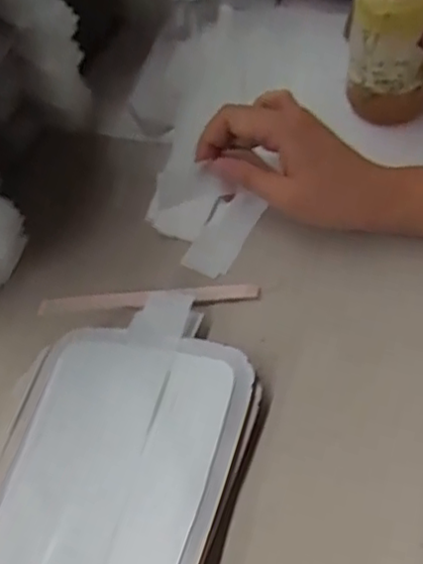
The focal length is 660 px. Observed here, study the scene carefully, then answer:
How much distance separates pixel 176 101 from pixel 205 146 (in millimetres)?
117

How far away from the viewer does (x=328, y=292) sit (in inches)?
17.14

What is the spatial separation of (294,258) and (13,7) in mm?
248

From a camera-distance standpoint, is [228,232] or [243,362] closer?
[243,362]

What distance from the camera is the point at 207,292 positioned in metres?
0.446

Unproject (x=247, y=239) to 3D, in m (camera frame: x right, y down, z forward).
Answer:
(0.025, -0.028, 0.448)

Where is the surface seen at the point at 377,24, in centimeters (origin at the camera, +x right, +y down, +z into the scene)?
(11.1, -16.9, 45.2)

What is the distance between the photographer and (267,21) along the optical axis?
0.605 meters

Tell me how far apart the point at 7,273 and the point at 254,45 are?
29.5 cm

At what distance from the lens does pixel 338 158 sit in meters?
0.435

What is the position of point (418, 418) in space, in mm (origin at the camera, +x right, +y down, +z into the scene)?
(130, 85, 397)

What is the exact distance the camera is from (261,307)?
1.438ft

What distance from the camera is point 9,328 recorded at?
462 mm

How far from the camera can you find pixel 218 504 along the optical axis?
1.157 ft

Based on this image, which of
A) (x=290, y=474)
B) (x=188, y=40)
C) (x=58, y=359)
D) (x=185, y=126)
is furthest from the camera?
(x=188, y=40)

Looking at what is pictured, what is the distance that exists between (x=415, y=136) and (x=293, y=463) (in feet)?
0.931

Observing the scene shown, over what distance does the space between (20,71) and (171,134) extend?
11.4 centimetres

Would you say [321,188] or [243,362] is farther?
[321,188]

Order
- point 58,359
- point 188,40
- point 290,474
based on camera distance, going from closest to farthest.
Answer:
point 290,474 < point 58,359 < point 188,40

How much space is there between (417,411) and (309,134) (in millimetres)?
191

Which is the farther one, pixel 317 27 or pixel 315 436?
pixel 317 27

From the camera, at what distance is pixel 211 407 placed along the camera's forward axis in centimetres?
37.8

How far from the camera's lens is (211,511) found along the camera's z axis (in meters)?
0.350
